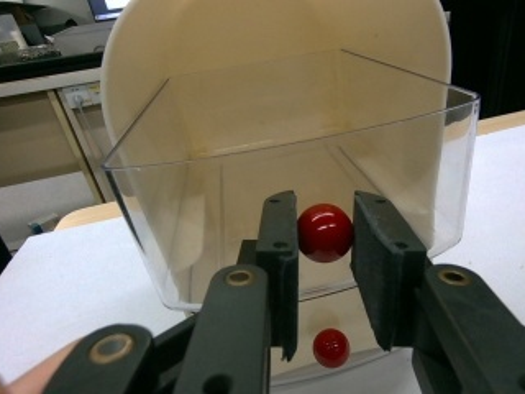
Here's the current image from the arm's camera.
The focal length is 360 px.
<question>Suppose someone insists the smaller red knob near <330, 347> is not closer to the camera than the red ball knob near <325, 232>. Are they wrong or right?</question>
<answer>right</answer>
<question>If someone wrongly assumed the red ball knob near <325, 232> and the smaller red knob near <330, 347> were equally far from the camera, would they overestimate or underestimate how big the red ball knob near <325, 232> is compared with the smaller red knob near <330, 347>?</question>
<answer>overestimate</answer>
